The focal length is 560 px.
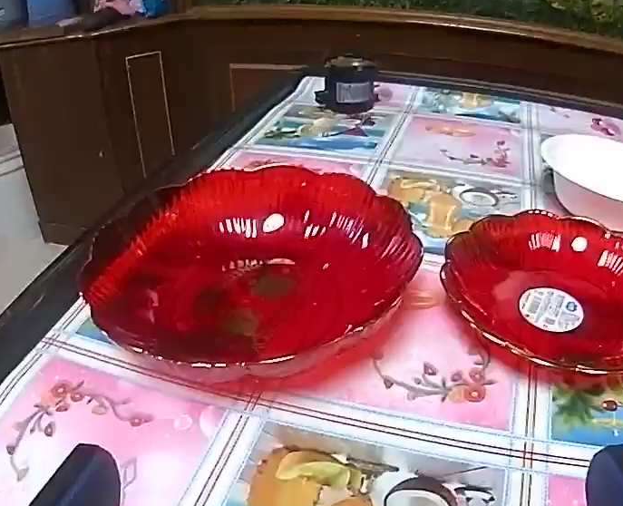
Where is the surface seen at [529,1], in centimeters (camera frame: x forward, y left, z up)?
(122.0, -52.8, 63.6)

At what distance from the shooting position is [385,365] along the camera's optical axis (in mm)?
308

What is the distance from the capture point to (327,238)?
385 mm

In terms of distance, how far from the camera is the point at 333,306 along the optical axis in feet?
1.147

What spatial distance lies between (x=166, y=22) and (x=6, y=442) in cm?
135.8

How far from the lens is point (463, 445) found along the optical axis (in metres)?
0.258

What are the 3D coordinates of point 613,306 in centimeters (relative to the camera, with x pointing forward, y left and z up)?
(33.4, -20.1, -3.4)

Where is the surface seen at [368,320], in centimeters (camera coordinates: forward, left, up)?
(27.6, -2.8, -3.4)

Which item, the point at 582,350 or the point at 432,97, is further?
the point at 432,97

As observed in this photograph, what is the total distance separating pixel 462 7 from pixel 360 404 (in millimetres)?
1259

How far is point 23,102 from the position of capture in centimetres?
152.7

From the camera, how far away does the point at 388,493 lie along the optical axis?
237 mm

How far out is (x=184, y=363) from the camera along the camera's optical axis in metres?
0.257

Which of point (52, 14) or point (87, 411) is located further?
point (52, 14)

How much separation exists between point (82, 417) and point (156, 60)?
1.368m

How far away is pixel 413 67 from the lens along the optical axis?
132.8 centimetres

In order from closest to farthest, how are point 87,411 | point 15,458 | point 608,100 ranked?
point 15,458 < point 87,411 < point 608,100

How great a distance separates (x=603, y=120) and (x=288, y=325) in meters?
0.527

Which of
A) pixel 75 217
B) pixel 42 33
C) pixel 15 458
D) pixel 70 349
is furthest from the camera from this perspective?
pixel 75 217

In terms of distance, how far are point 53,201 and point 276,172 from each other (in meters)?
1.556

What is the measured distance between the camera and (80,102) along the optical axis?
1471mm

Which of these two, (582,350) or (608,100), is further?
(608,100)

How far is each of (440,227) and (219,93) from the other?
4.028 ft
